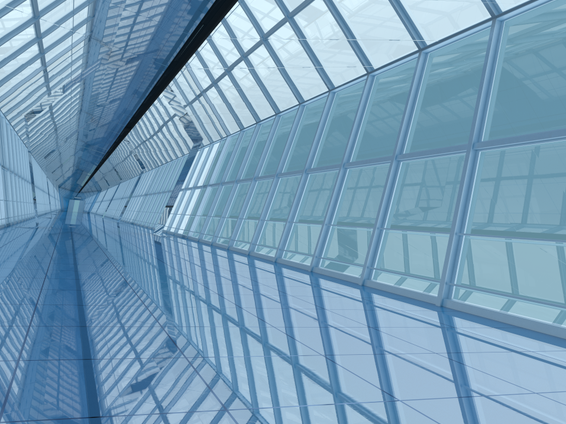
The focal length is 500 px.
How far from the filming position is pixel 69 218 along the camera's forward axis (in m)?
41.8

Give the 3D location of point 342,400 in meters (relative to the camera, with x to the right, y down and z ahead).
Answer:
(0.32, 0.98, 3.16)

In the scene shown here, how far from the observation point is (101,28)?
7.97 metres

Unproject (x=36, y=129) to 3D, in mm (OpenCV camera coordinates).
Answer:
(-11569, -3731, 23372)

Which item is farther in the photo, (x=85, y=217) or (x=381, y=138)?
(x=85, y=217)

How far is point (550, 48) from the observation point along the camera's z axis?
50.1 meters

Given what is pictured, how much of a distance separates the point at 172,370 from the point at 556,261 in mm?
53008

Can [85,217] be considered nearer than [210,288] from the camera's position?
No

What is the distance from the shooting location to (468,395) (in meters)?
3.46

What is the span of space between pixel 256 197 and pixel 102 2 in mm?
27008

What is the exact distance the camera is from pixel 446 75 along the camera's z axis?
1838 inches

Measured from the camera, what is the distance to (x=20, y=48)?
34.2 ft

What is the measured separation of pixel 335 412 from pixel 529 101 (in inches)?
2124

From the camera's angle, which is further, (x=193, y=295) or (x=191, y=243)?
(x=191, y=243)

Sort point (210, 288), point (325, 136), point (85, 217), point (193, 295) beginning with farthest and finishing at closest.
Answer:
point (85, 217), point (325, 136), point (210, 288), point (193, 295)

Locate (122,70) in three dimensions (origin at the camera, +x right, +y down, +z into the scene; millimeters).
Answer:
(-3387, -2878, 10165)

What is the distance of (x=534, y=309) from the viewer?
48761mm

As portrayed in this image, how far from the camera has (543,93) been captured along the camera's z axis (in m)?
49.9

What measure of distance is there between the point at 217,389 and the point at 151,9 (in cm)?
539

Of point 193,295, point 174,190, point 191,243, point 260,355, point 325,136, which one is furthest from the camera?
point 325,136

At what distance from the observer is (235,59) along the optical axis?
8937 mm

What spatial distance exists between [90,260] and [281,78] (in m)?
5.33

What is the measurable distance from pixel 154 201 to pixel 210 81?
1015 inches
